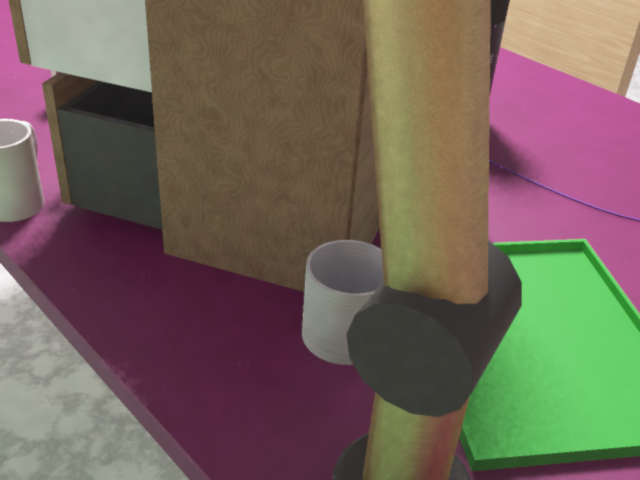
[request] Say the depth of the mug at (333, 306). In inches, please. No need to be exact. Number only.
[reply] 25
[request] At what distance from the camera does the spot at pixel (51, 238) appear in inches? No need to be exact. Number only.
[reply] 32
[request] Given the tray at (559, 366) and the spot at pixel (457, 376), return the one closer to the camera.
[reply] spot at pixel (457, 376)
[request] What's the camera's distance to the spot at pixel (322, 60) in inches? No need to be exact. Number only.
[reply] 24
[request] how far away is the mug at (333, 306) from the tray at (559, 366)
In inches, please. No need to be exact. Number only.
[reply] 9
[request] Distance of the spot at pixel (501, 305) from camera < 40 inches? Answer yes or no.
[reply] Yes.
[request] Could you work out the distance between the spot at pixel (311, 206) and the spot at pixel (501, 305) in inches? No need to be exact. Number only.
[reply] 12
